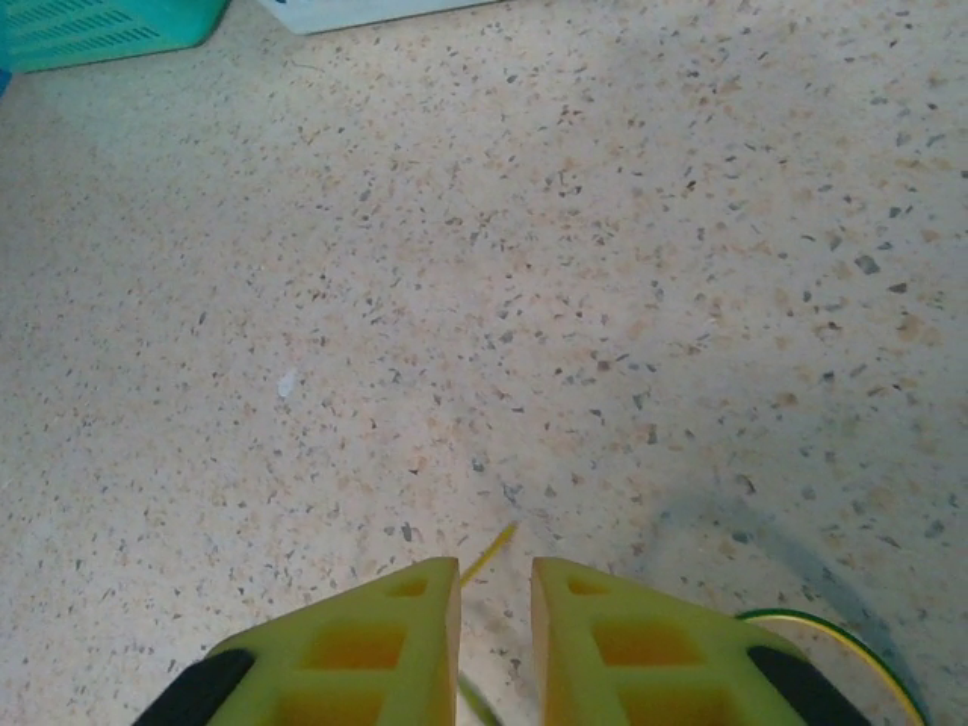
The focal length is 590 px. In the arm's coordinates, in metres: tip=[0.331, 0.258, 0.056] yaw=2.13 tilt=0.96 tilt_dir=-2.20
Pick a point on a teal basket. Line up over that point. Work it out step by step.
Teal basket: pixel (46, 34)
Where the gripper would land: (589, 597)
Gap right in the image ≈ -0.289 m
Gap up in the image ≈ 0.311 m
Image right, in the arm's axes = (cos(yaw), sin(yaw)) = (cos(2.13), sin(2.13)) = (-0.531, 0.848)
Image up, in the arm's axes = (-sin(yaw), cos(yaw)) = (-0.848, -0.531)
Move = gap right × image right + gap up × image up = -0.289 × (-0.531, 0.848) + 0.311 × (-0.848, -0.531) = (-0.110, -0.410) m
New position = tip + move = (0.331, 0.258) + (-0.110, -0.410) = (0.221, -0.152) m
Length of the move = √((-0.110)² + (-0.410)²) = 0.424 m
Lined up before moving (within 0.02 m)? 0.424 ≥ 0.02, so no
